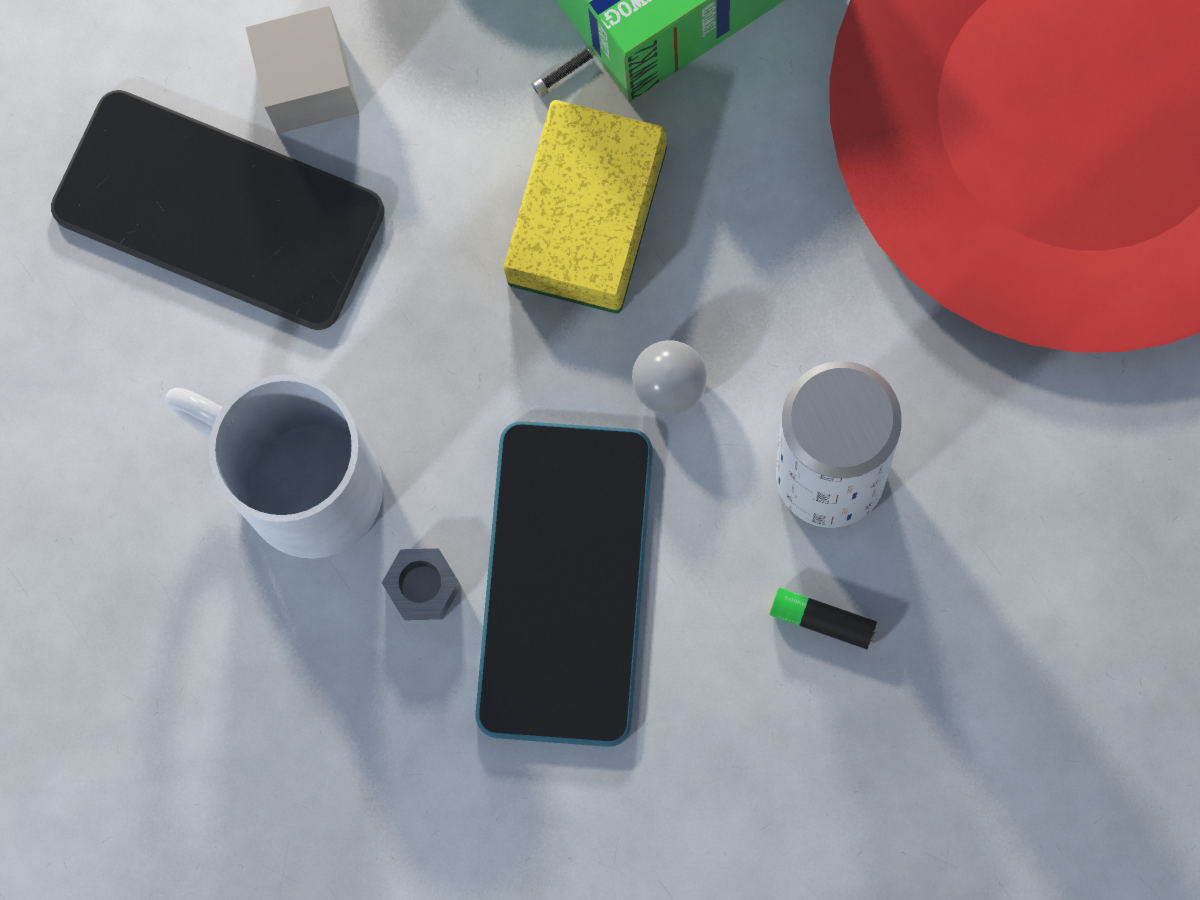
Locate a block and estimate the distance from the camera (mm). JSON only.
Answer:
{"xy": [302, 70], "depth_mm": 1421}

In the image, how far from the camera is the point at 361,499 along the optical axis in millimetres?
1364

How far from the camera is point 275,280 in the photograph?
1.435 m

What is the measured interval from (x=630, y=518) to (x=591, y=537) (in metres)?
0.021

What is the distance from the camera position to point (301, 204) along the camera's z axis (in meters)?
1.443

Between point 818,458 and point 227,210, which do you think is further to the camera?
point 227,210

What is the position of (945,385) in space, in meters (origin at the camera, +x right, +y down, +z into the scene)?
(0.169, -0.032, 1.420)

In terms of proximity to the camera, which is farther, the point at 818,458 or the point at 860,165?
the point at 860,165

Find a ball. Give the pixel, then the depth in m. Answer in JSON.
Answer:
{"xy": [669, 377], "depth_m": 1.389}

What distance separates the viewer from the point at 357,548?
1415mm

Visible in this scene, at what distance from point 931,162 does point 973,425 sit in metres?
0.133

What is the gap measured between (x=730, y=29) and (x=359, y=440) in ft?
0.970

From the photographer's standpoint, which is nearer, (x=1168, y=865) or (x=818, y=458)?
(x=818, y=458)

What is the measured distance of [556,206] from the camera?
1414mm

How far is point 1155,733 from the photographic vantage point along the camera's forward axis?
4.534 feet

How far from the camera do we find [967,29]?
145.2 cm

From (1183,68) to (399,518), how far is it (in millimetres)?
448

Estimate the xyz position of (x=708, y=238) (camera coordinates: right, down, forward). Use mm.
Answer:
(54, -105, 1440)

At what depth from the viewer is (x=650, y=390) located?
139.3cm
